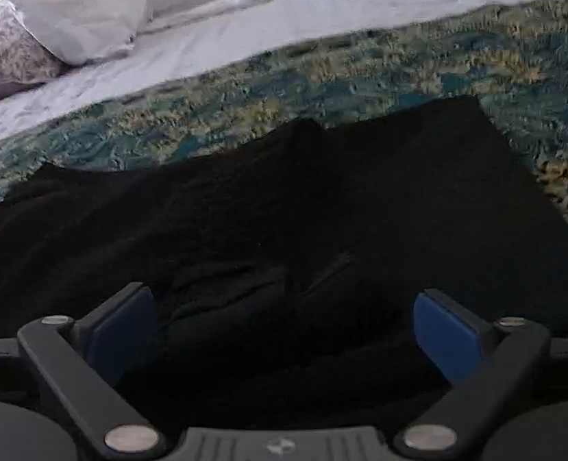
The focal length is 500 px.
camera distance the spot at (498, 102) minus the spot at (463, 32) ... -186 mm.
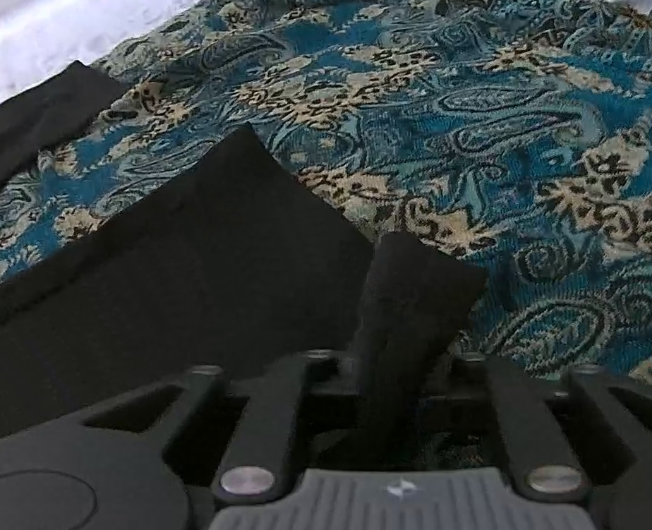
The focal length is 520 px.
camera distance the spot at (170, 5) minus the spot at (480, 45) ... 310 mm.
